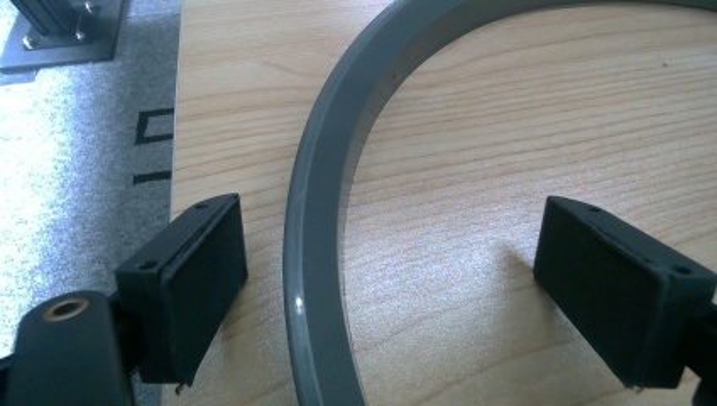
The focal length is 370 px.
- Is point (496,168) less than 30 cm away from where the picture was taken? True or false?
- True
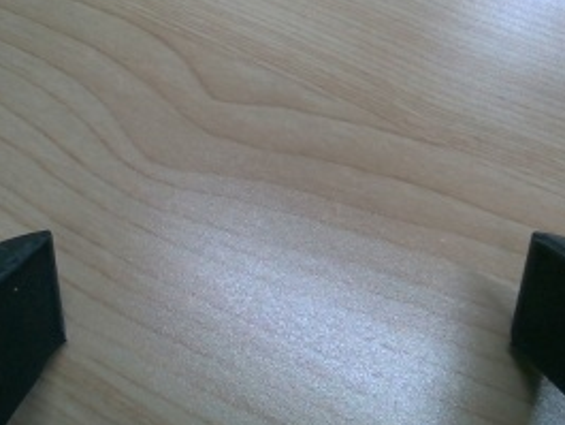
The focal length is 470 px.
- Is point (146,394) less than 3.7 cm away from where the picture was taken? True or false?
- False
